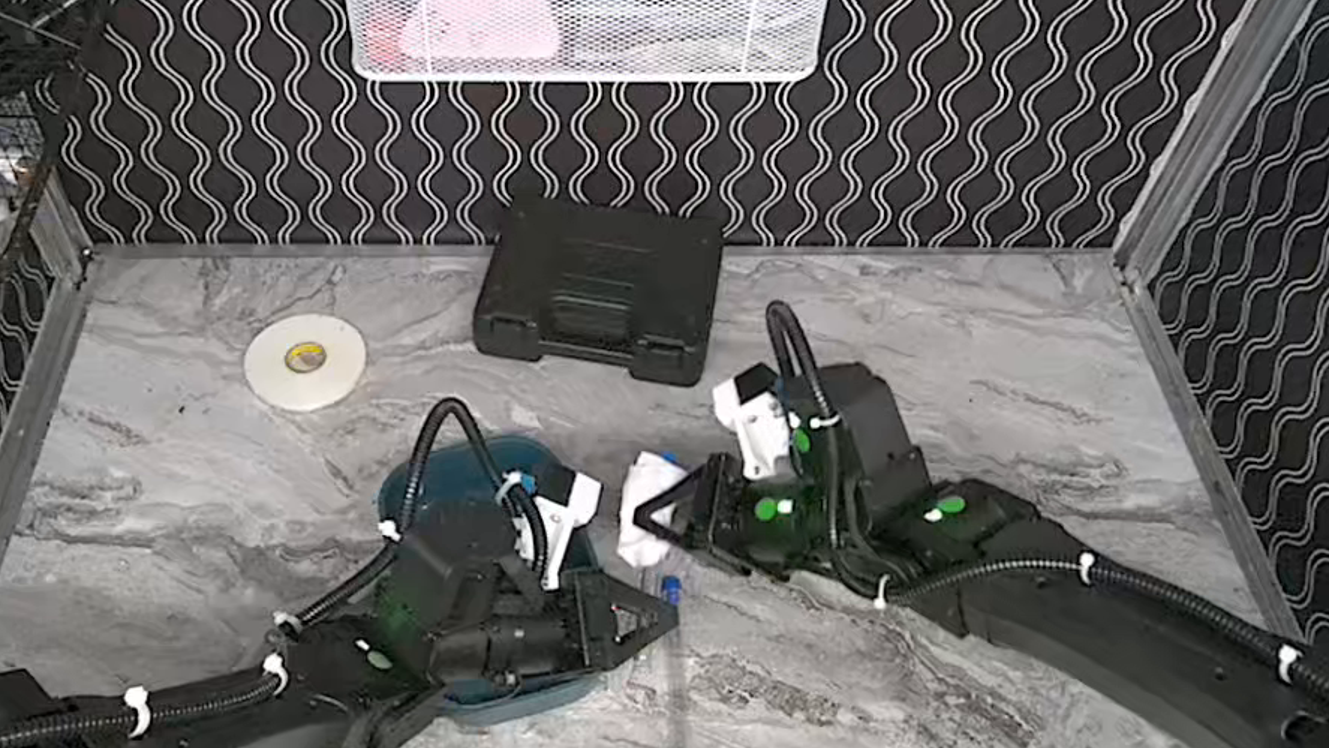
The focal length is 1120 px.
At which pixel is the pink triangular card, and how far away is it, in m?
(490, 2), 0.880 m
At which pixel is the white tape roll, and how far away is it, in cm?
(303, 362), 113.6 cm
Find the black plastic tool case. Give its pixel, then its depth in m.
(637, 291), 1.131 m
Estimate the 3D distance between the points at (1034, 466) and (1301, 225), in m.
0.312
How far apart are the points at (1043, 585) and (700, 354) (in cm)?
53.0
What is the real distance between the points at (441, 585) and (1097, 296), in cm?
87.4
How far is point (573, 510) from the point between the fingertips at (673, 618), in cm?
11.1
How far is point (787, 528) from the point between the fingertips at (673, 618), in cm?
12.9
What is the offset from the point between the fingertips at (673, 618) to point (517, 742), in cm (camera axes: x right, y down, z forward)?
-11.4, 11.9, 8.8
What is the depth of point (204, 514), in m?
1.023
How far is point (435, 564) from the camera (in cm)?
64.8
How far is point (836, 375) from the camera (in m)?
0.695
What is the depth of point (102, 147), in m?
1.167
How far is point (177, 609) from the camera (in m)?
0.967
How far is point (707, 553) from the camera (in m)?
0.743
